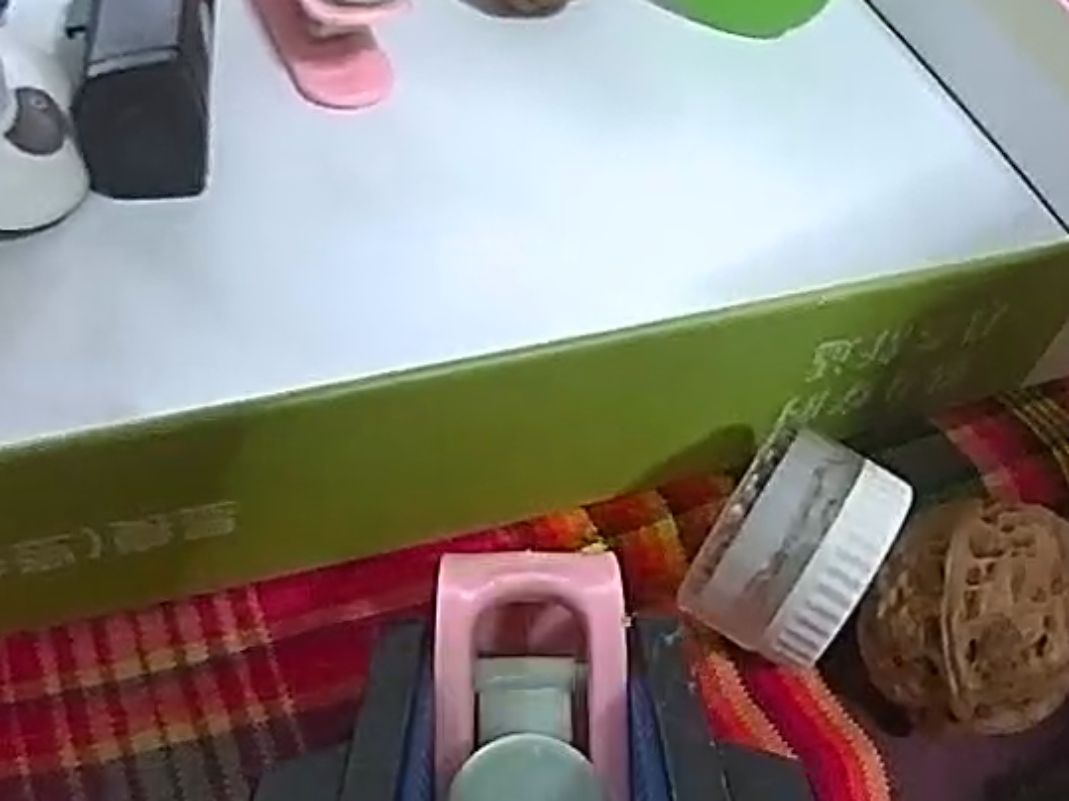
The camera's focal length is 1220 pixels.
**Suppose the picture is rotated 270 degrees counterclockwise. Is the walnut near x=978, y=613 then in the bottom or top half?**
bottom

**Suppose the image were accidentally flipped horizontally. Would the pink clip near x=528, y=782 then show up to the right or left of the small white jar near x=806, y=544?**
right

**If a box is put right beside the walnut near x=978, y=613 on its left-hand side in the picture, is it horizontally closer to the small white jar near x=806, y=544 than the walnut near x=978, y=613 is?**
yes

